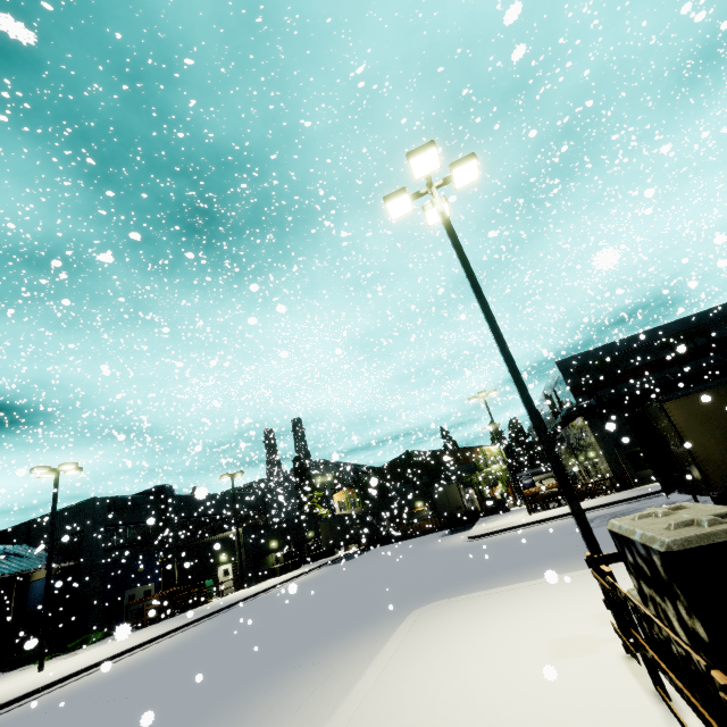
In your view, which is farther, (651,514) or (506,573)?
(506,573)

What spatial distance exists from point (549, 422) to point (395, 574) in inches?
1379

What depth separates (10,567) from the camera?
25.9 m

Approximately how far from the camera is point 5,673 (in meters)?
21.8

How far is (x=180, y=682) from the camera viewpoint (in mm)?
10656

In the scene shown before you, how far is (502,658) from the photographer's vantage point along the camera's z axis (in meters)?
6.00

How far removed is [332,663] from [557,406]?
3659 cm

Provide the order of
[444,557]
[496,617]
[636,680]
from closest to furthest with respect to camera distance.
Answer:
1. [636,680]
2. [496,617]
3. [444,557]

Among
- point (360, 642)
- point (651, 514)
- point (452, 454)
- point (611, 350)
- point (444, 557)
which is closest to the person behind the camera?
point (651, 514)

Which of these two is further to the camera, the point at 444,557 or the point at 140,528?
the point at 140,528

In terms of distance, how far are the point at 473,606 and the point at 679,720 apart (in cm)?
630

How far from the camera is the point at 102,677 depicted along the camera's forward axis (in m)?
14.0

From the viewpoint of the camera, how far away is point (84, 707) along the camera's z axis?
10.8m

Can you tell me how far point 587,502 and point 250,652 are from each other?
23634 mm

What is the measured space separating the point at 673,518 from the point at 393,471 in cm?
4921

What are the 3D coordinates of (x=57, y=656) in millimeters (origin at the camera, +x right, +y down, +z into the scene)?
(-18726, 17892, 22234)

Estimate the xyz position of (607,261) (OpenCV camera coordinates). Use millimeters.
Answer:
(1908, -796, 2846)

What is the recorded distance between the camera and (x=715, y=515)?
3174 millimetres

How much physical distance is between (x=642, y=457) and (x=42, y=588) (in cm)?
4861

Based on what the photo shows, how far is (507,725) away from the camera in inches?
169

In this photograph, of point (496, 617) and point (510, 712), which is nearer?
point (510, 712)

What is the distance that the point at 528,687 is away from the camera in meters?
4.96

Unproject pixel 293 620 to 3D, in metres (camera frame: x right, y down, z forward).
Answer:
(-2.84, 10.45, 14.77)
